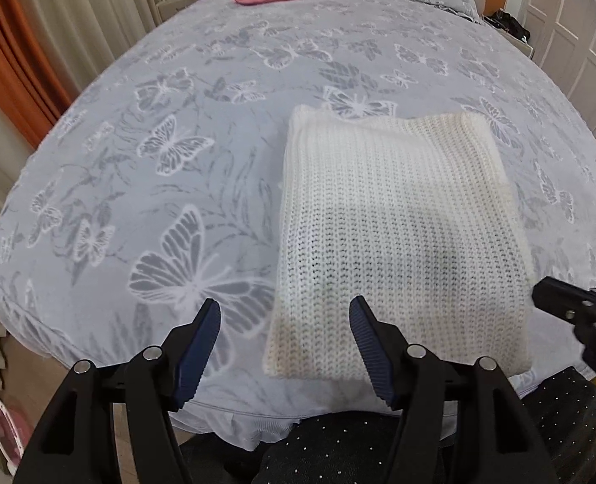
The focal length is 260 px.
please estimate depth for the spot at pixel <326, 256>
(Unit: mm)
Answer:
approximately 165 mm
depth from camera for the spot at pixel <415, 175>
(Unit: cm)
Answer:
approximately 19.0 cm
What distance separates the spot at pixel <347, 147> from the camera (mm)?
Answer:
approximately 201 mm
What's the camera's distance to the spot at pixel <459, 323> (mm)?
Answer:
approximately 151 mm
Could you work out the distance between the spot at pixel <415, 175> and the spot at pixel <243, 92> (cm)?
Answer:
approximately 29.3 cm
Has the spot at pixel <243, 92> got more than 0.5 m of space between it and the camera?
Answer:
no
